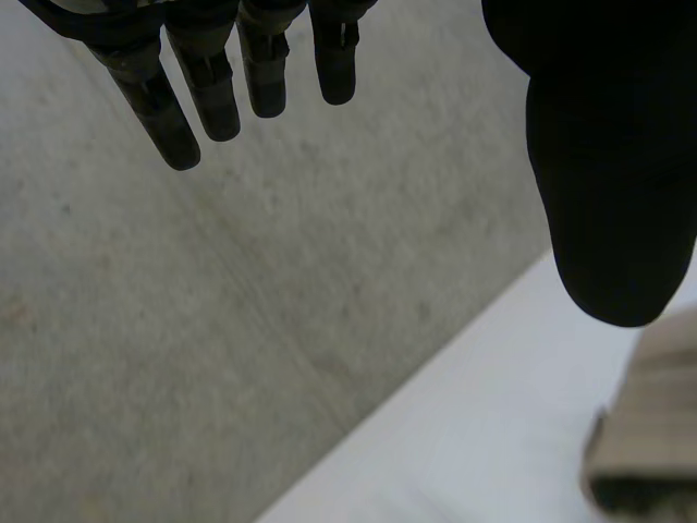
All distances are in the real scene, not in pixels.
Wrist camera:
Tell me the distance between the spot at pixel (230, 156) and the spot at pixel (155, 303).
Roughly 0.242 m.
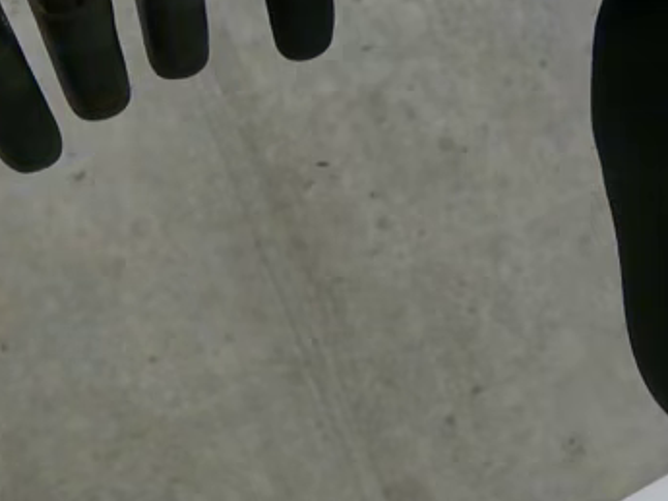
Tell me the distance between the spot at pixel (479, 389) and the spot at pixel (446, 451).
Roughly 0.069 m.
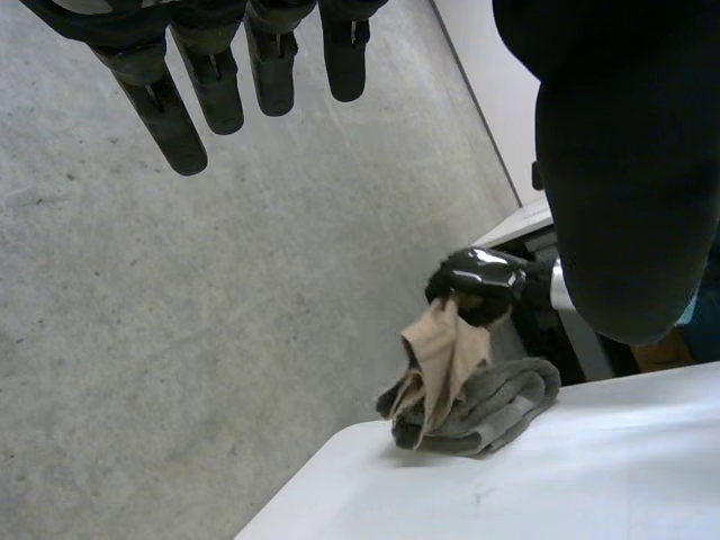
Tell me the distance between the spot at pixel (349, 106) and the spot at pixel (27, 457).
Roughly 1.181 m.
